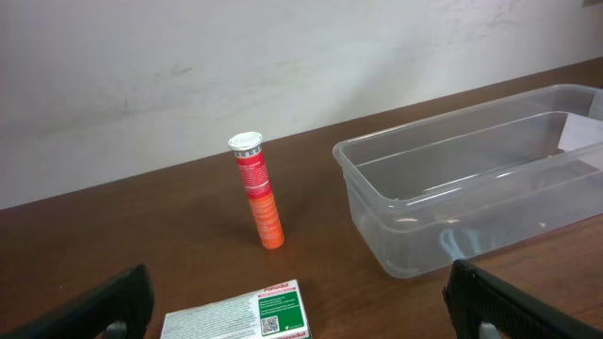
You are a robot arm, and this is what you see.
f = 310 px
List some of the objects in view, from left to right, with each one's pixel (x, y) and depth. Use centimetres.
- red orange tube: [247, 148], 29.1 cm
- clear plastic container: [461, 240], 27.0 cm

